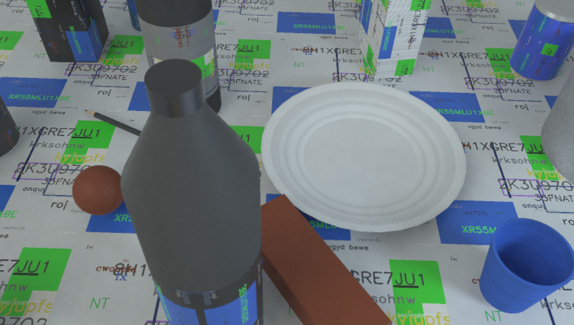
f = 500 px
Depth to the ball at <97, 190>, please. Give it in meters.
=> roughly 0.538 m
How far back from the lens is pixel <28, 161>? Give it in meters.
=> roughly 0.628 m
The cup at <528, 261> and pixel <371, 107>: which of them is farther from the lens?
=> pixel <371, 107>
Could you work out the distance between the plate at <363, 156> and the ball at <97, 190>? Give it in meters.
=> roughly 0.323 m
What depth would a depth sensor at the camera report for the plate at <363, 156>? Give it in meters.
=> roughly 0.642 m
I want to know how far pixel <114, 193> is from the camera. Give it in meters.
=> roughly 0.549 m
What's the depth of pixel <139, 156> in this frame? Give it in meters.
=> roughly 0.288 m
Farther one, pixel <522, 274> or the pencil at <114, 122>?
=> the pencil at <114, 122>
